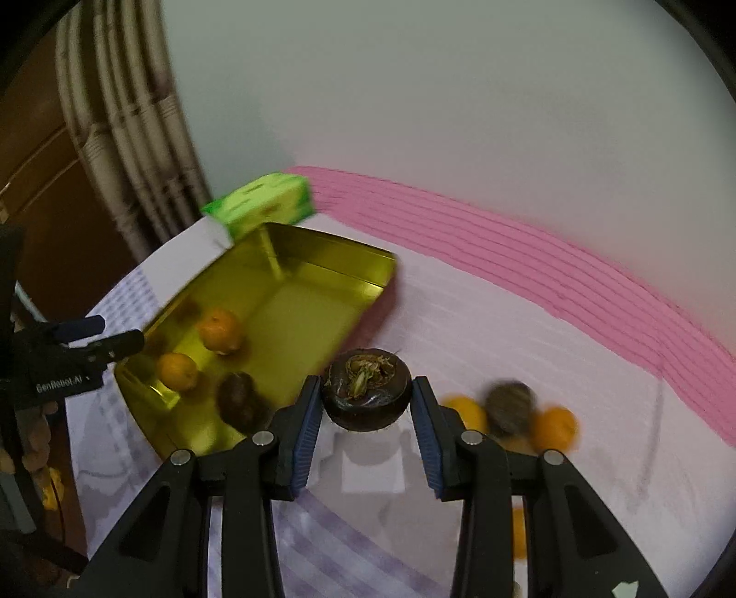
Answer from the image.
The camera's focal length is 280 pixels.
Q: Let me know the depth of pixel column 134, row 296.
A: I'd say 0.324 metres.
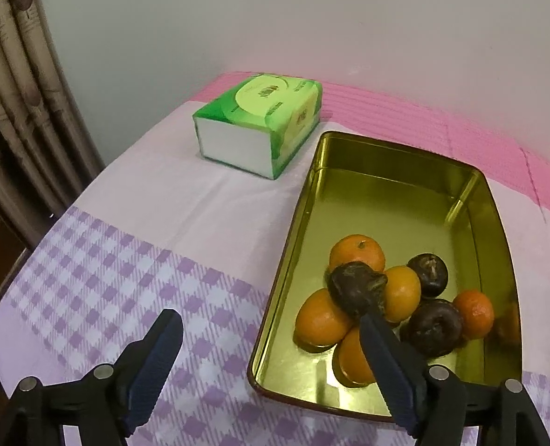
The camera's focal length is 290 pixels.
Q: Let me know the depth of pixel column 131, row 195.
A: I'd say 0.288 metres.
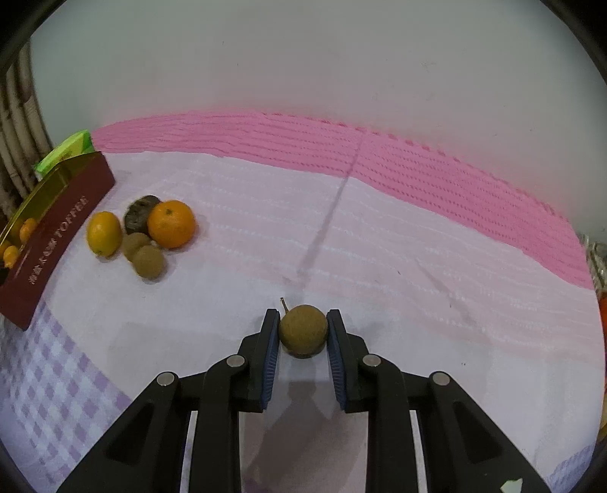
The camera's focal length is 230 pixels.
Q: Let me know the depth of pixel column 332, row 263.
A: I'd say 0.163 metres.
